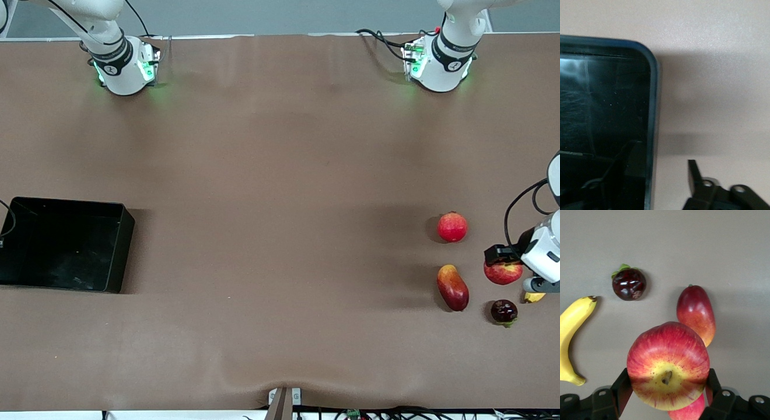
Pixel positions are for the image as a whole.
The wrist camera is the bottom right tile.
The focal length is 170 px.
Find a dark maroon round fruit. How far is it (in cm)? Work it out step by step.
Position in the image: (628, 283)
Edges: (612, 284), (645, 284)
Size in the image = 645 - 612 = 33 px
True size ~ 5.8 cm
Depth = focal length * true size / size in the image = 170 * 5.8 / 33 = 29.9 cm
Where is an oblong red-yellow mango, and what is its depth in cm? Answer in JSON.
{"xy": [695, 314], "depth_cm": 29.2}
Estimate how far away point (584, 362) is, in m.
0.36
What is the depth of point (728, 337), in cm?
35.6
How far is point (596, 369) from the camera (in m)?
0.36
